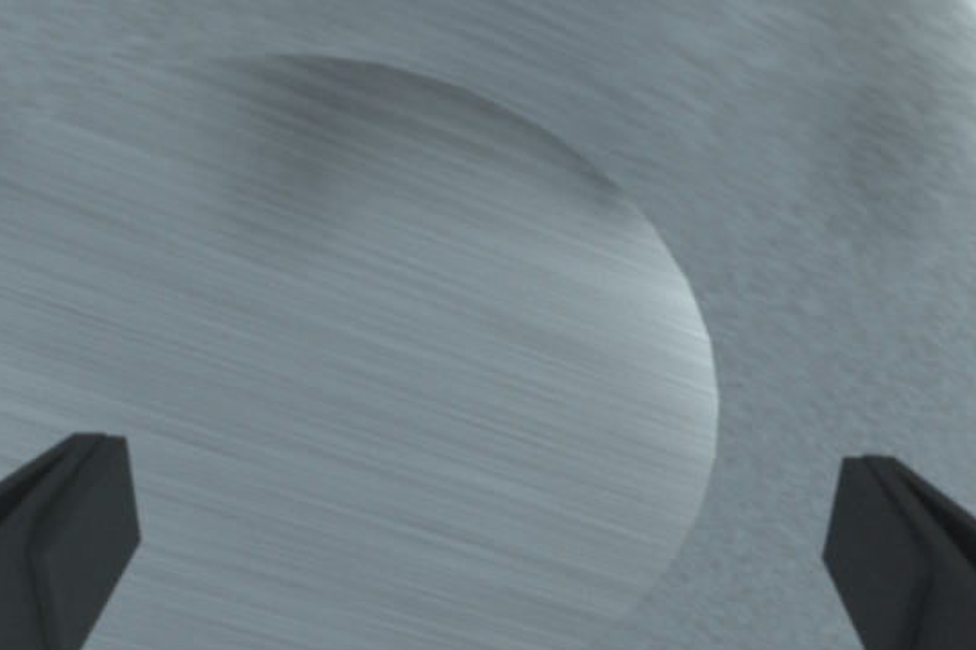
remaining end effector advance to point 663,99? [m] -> 0.031 metres
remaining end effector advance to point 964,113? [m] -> 0.020 metres
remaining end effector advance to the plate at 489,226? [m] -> 0.037 metres
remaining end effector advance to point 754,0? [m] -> 0.023 metres
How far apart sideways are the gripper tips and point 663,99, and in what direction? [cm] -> right 2.2 centimetres
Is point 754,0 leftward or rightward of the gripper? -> right
